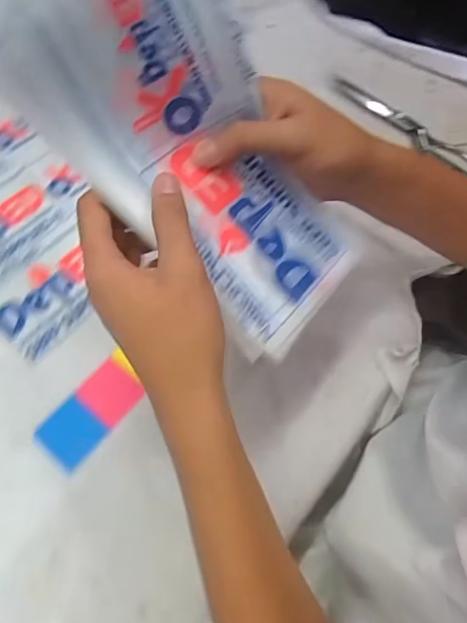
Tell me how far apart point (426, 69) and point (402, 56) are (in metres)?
0.040

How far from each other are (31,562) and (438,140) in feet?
1.981

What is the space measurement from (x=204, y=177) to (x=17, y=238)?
0.252 meters

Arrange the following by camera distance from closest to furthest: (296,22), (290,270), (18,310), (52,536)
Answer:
(290,270)
(52,536)
(18,310)
(296,22)

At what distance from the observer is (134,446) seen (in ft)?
1.248

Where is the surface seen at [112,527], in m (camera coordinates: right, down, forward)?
(-0.086, 0.151, 0.353)

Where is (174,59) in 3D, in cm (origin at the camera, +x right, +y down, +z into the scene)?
(-3.5, -14.8, 25.8)

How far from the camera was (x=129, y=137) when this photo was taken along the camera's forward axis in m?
0.274

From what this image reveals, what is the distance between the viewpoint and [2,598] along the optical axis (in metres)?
0.332

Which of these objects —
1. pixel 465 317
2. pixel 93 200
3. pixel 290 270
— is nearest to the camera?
pixel 93 200

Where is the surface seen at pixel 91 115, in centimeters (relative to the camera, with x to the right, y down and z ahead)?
(-8.3, -11.5, 26.0)

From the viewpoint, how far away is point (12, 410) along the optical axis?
1.268 ft

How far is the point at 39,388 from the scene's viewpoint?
397 mm

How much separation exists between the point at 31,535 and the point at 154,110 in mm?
302

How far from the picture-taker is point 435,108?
61.0 cm

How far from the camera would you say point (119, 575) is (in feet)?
1.126

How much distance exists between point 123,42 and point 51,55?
4.0 cm

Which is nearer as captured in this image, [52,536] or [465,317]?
[52,536]

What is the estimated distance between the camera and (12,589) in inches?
13.15

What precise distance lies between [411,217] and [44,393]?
331 millimetres

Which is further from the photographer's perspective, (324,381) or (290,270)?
(324,381)

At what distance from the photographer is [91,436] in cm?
38.3

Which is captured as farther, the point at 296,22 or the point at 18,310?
the point at 296,22
